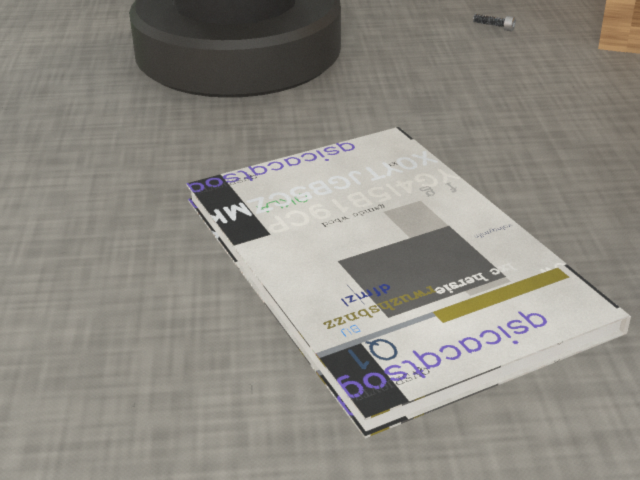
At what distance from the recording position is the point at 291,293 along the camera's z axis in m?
0.38

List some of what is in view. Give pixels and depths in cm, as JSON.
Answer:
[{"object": "book", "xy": [399, 276], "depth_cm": 39.0}]

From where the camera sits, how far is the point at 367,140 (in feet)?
1.58

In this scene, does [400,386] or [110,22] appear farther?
[110,22]

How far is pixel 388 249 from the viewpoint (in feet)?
1.33

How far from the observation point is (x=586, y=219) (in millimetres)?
440

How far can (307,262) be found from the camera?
1.307ft

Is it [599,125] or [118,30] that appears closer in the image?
[599,125]

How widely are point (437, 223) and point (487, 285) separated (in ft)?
0.15

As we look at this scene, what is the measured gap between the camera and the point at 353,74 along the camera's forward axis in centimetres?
56.8

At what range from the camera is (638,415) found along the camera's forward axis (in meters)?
0.34

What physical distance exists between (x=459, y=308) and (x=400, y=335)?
0.03m

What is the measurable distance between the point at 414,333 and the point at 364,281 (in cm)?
3.7

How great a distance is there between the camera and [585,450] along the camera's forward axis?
325 mm

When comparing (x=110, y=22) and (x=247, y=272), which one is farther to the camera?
(x=110, y=22)

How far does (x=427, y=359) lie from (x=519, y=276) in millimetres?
65

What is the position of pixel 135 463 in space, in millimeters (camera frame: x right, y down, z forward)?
(-62, 76, 323)

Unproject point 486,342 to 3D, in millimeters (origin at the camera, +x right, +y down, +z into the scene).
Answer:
(62, 38, 356)
